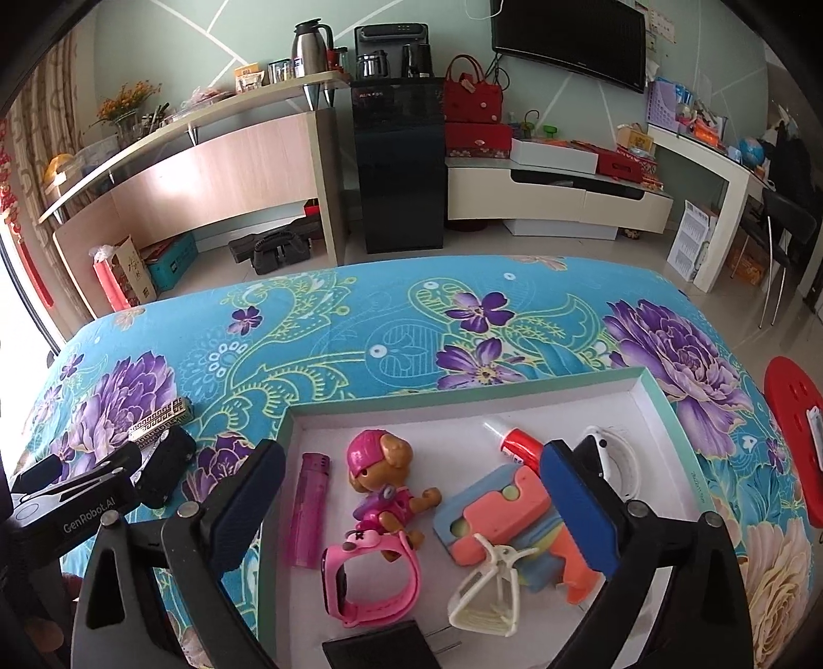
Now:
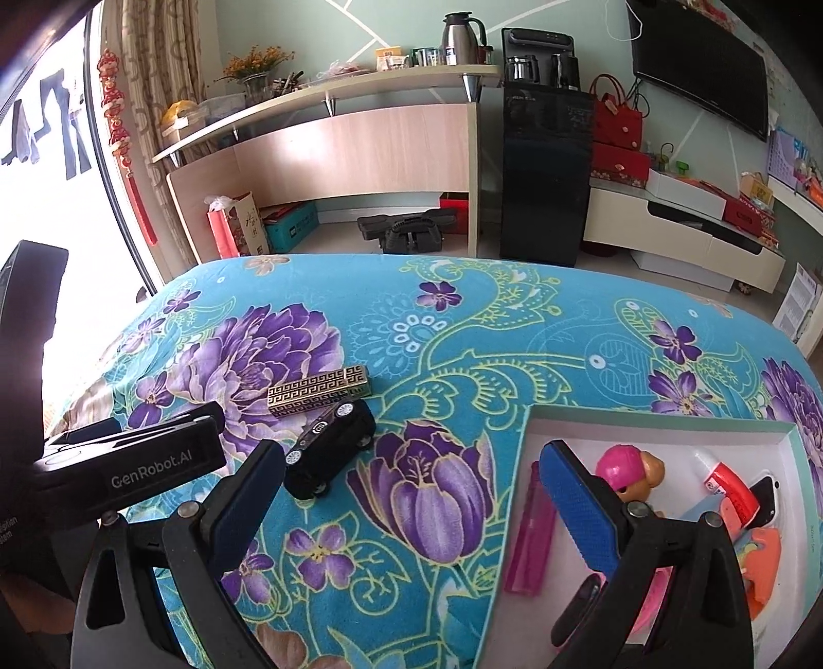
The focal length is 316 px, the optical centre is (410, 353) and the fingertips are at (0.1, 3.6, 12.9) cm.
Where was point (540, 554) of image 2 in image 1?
[310, 532]
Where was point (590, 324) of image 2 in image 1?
[378, 315]
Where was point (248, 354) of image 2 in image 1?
[117, 403]
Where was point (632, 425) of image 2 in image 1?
[406, 407]
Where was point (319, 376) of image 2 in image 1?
[157, 411]
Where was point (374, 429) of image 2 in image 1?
[195, 447]
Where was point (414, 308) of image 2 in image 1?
[225, 337]
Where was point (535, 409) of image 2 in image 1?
[295, 410]
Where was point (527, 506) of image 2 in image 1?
[299, 493]
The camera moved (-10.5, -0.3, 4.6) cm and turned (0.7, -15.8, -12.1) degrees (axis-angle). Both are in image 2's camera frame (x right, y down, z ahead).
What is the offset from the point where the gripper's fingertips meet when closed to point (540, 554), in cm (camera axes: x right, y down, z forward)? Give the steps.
Same point in image 1: (310, 532)
Lens distortion: too large to triangulate
Depth ≈ 13.2 cm
Right of the camera ≈ 6.9 cm
Down from the camera ≈ 10.6 cm
Offset = (right, down, depth) - fingertips = (6.9, 10.6, 13.2) - (0.1, 3.6, 12.9) = (6.8, 7.0, 0.3) cm
Between the fingers? no
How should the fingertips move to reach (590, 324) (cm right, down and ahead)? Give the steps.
Same point in image 1: (378, 315)
Lens distortion: too large to triangulate
Depth ≈ 25.4 cm
Right of the camera ≈ 16.5 cm
Down from the camera ≈ -2.7 cm
Offset = (right, down, depth) - fingertips = (16.5, -2.7, 25.4) - (0.1, 3.6, 12.9) = (16.4, -6.3, 12.5) cm
Between the fingers? no
